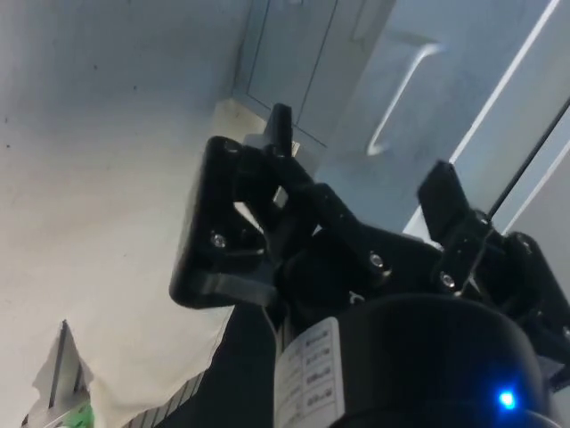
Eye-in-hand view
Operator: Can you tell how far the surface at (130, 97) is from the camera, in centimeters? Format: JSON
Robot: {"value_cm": 52}
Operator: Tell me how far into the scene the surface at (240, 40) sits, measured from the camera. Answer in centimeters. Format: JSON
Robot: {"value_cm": 60}
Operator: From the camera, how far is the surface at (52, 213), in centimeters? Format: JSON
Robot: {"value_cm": 53}
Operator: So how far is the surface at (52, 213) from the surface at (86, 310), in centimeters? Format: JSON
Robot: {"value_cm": 19}
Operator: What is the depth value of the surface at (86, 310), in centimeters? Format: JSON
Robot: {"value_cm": 69}
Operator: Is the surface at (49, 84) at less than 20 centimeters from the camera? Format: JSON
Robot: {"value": false}
